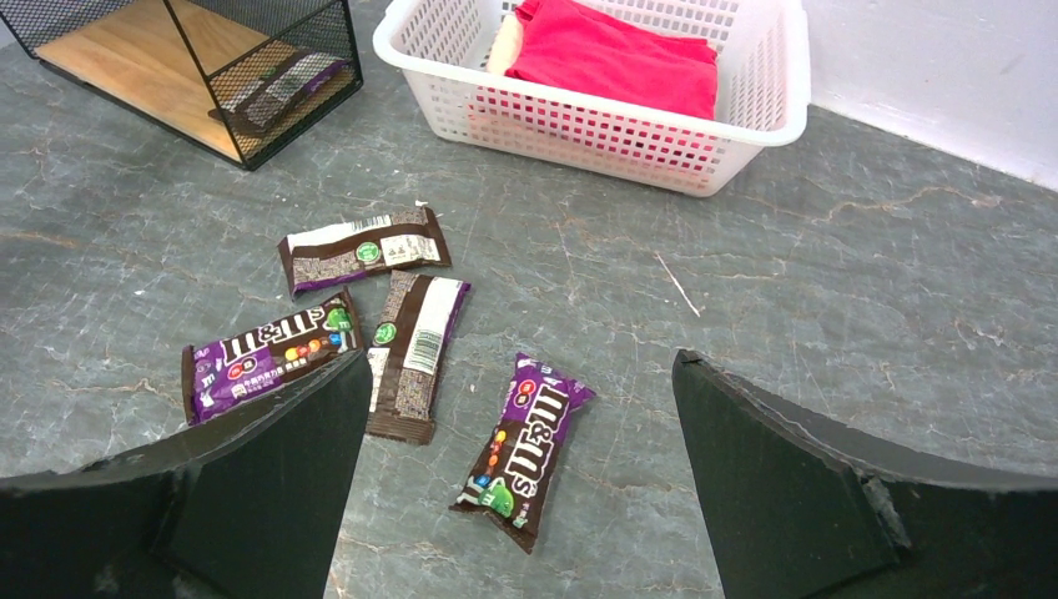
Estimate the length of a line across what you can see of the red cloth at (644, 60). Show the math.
Real span ≈ 19.2 cm
Edges: (524, 35), (717, 76)
Apparent span = √((717 - 524)² + (76 - 35)²) = 197 px
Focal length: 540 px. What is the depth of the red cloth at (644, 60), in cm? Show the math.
Distance = focal length × real span / apparent span = 540 × 19.2 / 197 = 52.6 cm
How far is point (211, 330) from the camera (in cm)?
39.4
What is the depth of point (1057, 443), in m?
0.383
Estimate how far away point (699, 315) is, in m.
0.425
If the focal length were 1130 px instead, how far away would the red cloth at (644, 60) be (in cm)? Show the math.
Distance = focal length × real span / apparent span = 1130 × 19.2 / 197 = 110.1 cm
